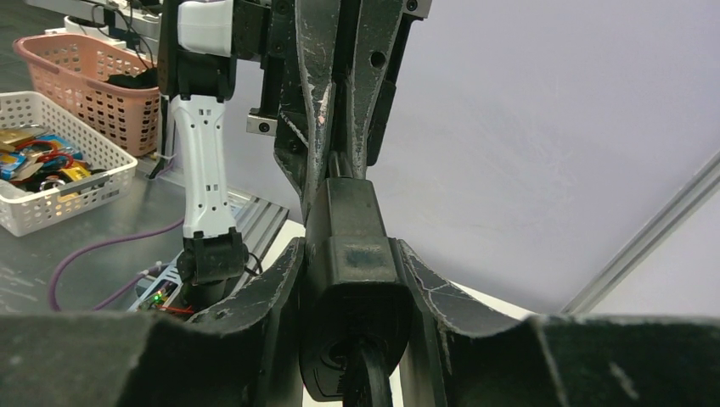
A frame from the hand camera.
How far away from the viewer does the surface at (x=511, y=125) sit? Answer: 0.682 metres
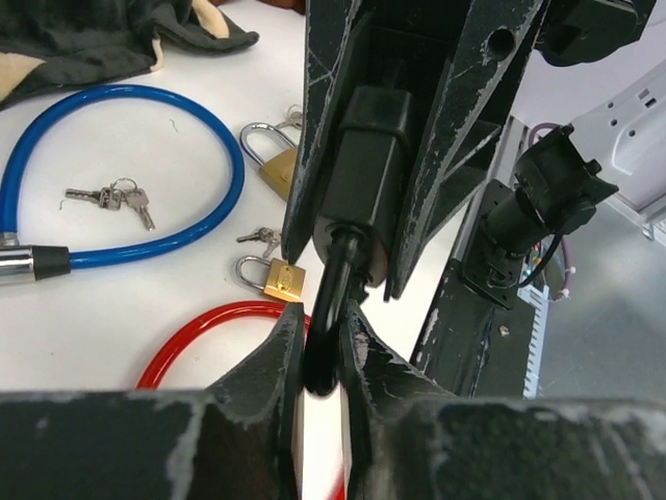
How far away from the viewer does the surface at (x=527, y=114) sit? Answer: 0.742 metres
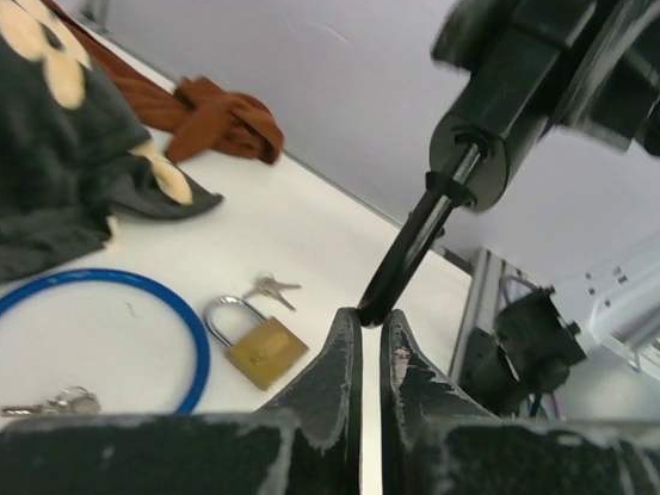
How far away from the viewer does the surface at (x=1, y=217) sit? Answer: 0.458 metres
